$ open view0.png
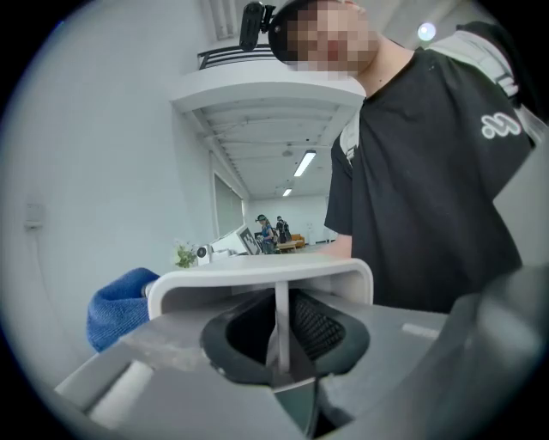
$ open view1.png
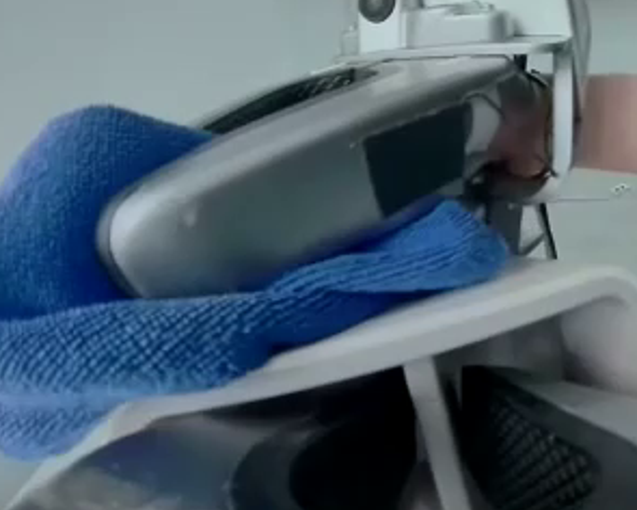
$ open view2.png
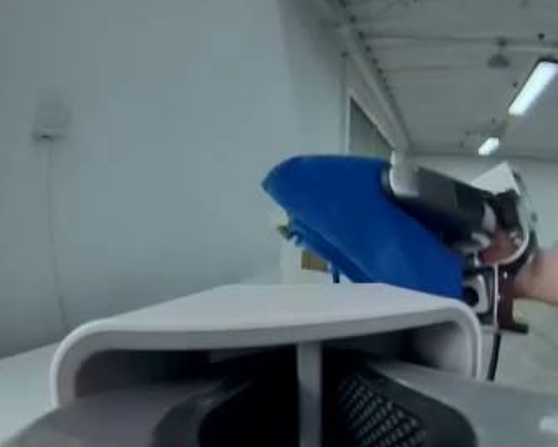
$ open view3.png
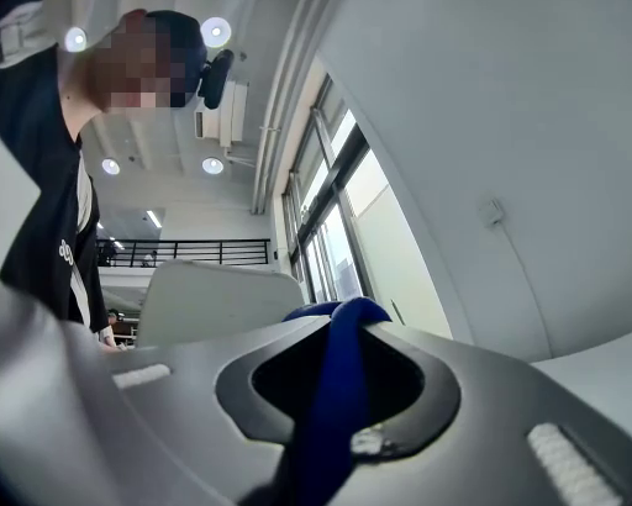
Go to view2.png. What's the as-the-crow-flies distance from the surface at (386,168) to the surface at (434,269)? 0.07 metres
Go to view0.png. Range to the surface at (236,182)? 3.49 metres
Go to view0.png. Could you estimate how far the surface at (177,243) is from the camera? 0.59 metres
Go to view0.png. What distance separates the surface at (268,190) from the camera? 4.46 metres
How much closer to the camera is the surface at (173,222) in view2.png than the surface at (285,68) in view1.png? 0.39 metres
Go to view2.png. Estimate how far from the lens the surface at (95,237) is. 0.62 metres
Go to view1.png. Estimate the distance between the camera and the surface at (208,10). 0.87 metres
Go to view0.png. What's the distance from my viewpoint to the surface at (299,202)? 4.23 metres
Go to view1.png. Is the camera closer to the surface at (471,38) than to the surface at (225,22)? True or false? True
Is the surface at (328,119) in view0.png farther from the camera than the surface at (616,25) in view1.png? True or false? False
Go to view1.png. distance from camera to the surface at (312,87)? 0.12 metres
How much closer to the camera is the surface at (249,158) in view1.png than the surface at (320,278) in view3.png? 2.62 metres
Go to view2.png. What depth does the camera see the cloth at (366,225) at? 0.14 metres
